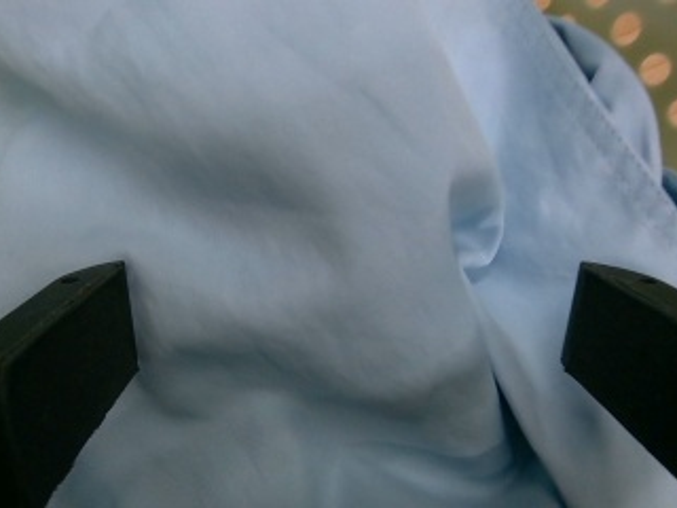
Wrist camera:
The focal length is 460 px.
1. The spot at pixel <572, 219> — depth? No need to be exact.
~13 centimetres
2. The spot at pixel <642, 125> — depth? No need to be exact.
~13 centimetres
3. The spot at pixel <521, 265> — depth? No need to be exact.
~13 centimetres
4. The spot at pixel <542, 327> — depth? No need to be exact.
~10 centimetres
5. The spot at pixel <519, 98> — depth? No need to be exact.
~15 centimetres
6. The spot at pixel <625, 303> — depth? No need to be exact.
~8 centimetres
